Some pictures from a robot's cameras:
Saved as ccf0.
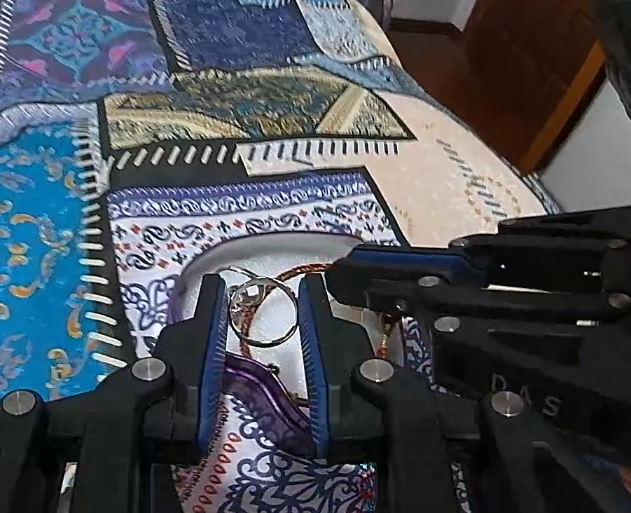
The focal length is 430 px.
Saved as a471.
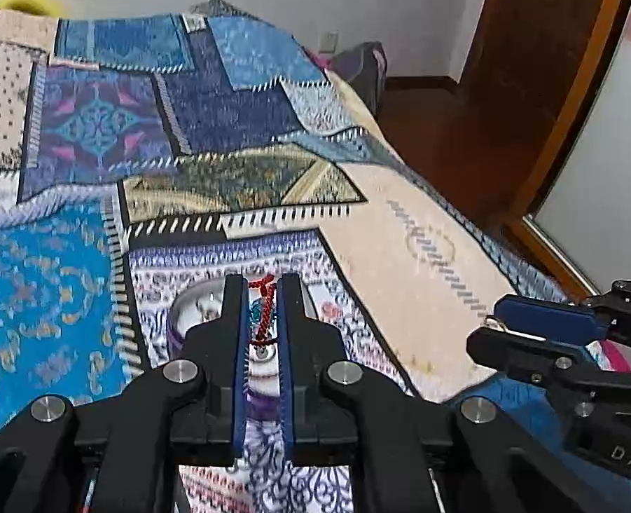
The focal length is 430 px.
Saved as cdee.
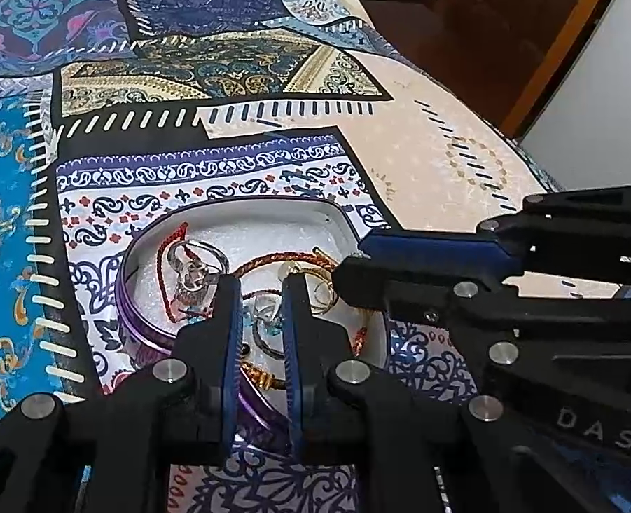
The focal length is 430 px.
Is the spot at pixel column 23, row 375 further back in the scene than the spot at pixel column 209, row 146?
no
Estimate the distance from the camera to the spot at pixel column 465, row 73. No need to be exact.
The camera is 169 centimeters from the spot at pixel column 465, row 73.
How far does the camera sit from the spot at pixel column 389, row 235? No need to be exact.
I'd say 15 centimeters.
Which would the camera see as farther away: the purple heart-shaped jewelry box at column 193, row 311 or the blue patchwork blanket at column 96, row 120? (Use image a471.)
Probably the blue patchwork blanket.
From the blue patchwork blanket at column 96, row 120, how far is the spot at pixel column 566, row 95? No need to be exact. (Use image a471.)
Approximately 181 centimeters.
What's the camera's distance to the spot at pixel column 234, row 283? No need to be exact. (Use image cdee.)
Around 11 centimeters.
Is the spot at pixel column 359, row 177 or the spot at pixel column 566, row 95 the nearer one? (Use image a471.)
Closer: the spot at pixel column 359, row 177
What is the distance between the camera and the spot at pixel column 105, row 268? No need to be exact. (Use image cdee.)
Somewhere near 16 centimeters.
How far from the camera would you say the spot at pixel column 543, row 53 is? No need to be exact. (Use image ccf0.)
I'd estimate 155 centimeters.
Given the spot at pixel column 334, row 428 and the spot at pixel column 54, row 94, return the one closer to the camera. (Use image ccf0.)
the spot at pixel column 334, row 428
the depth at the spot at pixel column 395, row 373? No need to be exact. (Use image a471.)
It's 30 centimeters away.
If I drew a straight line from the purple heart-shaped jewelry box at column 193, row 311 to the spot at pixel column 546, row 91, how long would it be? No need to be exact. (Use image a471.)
I'd say 192 centimeters.
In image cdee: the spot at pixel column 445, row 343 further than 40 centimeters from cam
no
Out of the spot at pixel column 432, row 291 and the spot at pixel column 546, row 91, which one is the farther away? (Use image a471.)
My answer is the spot at pixel column 546, row 91.
